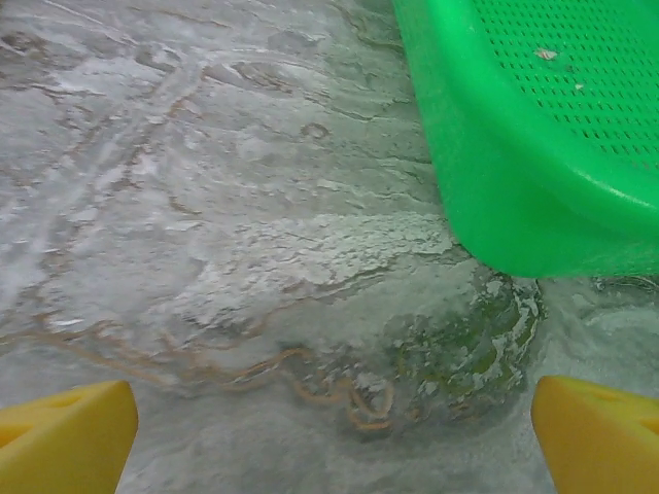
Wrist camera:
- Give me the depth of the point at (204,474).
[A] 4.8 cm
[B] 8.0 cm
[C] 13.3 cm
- C
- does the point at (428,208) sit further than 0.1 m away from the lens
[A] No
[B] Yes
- B
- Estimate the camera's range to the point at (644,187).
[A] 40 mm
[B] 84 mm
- B
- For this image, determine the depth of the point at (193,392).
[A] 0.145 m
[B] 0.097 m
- A
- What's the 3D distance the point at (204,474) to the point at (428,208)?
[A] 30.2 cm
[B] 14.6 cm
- B
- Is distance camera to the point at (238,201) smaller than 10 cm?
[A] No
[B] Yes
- A
